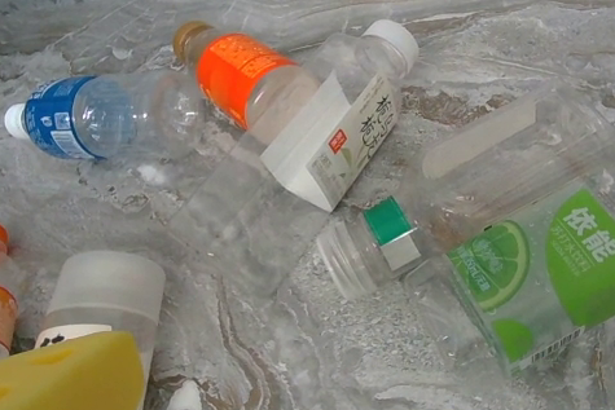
To shift the view from the blue-labelled bottle at pixel (141, 114) toward the green label at pixel (598, 273), should the camera pan left or right? right
Suppose the blue-labelled bottle at pixel (141, 114) was accidentally set down in the green label at pixel (598, 273)'s spot. To return it, should it go right or left in this view? left
For a loop over y counting down from height-1 in top-left-origin pixel coordinates, which is reached first, the green label at pixel (598, 273) or the blue-labelled bottle at pixel (141, 114)? the green label
Suppose the wrist-camera picture is spun 180 degrees. Of the green label at pixel (598, 273) or the blue-labelled bottle at pixel (141, 114), which ends up closer to the image's bottom? the blue-labelled bottle
